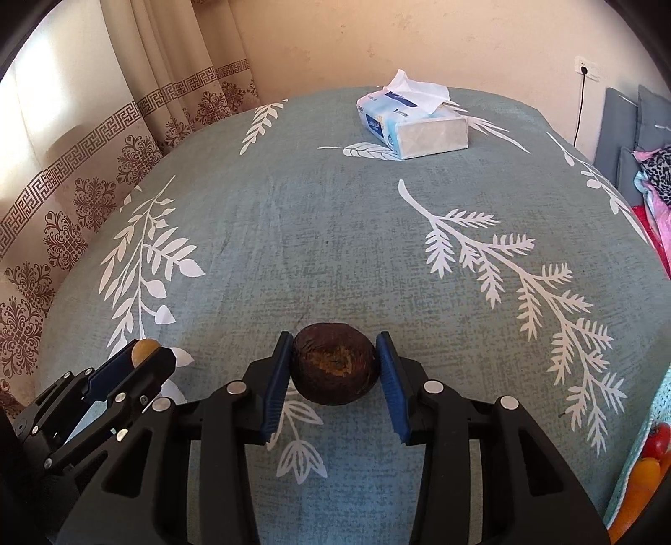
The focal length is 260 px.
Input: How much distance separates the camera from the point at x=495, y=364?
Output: Somewhere near 11.7 centimetres.
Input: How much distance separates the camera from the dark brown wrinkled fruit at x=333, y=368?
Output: Somewhere near 10.5 centimetres.
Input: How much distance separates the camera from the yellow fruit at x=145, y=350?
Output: Somewhere near 12.4 centimetres.
